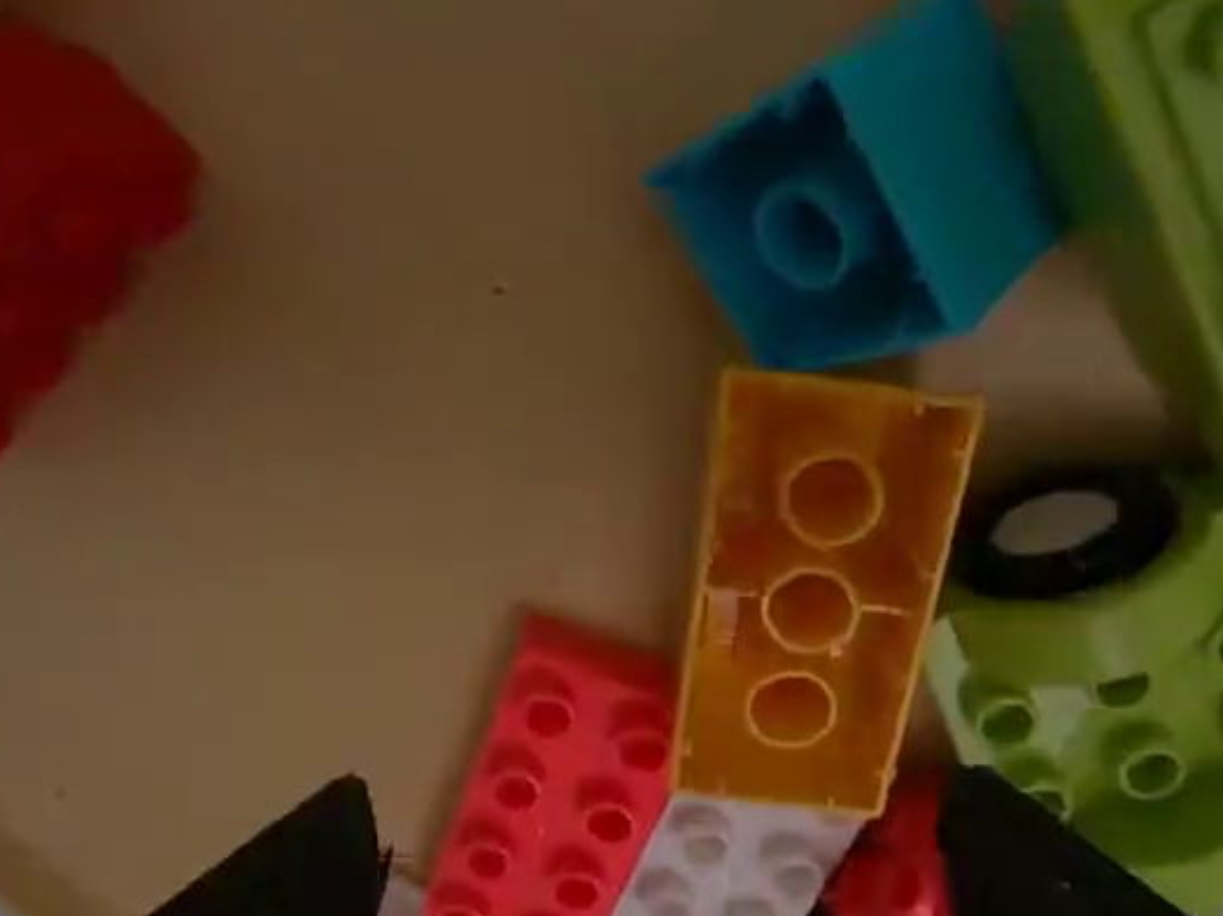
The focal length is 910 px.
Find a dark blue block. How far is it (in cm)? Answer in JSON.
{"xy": [863, 215], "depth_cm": 10.3}
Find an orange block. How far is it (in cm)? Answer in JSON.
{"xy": [837, 474], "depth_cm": 11.7}
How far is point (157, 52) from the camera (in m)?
0.122
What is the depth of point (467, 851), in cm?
15.7
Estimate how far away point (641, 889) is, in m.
0.159
